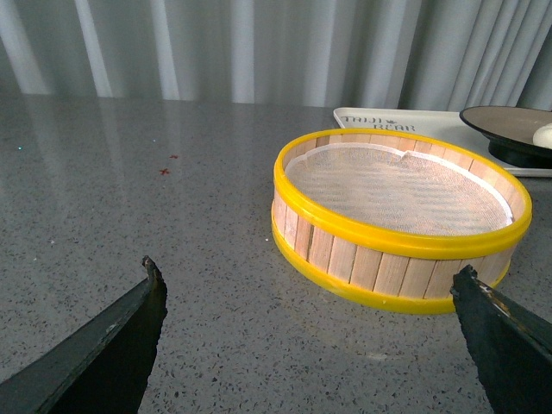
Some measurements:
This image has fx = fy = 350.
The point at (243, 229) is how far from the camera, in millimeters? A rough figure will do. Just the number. 335
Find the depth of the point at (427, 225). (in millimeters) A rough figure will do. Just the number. 304
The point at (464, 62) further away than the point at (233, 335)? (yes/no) yes
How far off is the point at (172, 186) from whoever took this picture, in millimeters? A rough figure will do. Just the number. 404
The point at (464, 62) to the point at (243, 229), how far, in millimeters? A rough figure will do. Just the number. 626
